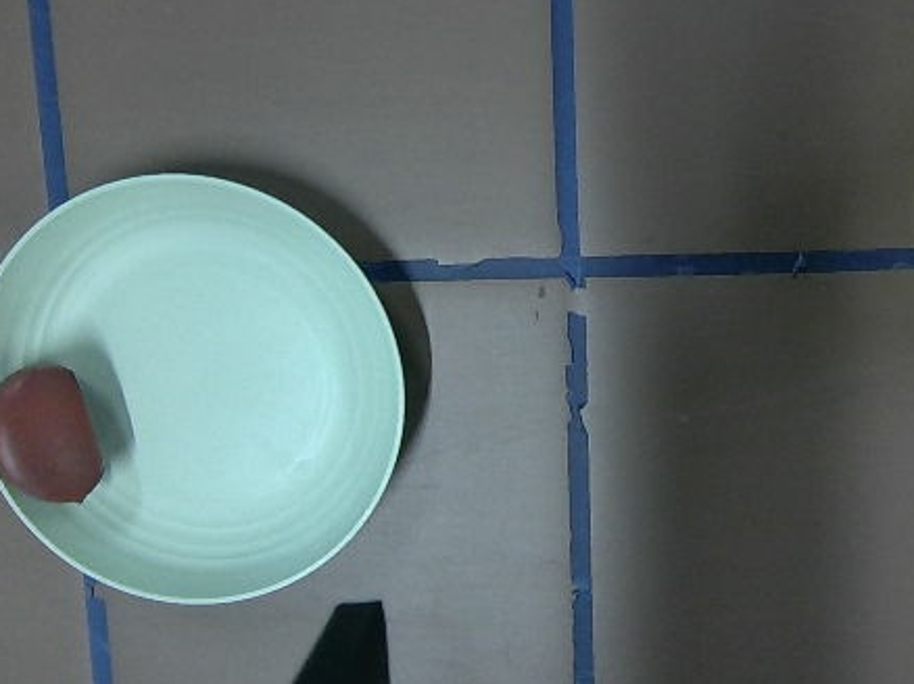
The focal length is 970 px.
which way to nudge the arm for the plate at [241, 399], left or right -> left
What is the current distance between the fingertips and the bun at [46, 432] in mm? A rough figure will do. -> 373
Project the fingertip-to-plate at [241, 399] vector onto the approach axis: how long is it in mm? A rough figure will do. -> 300
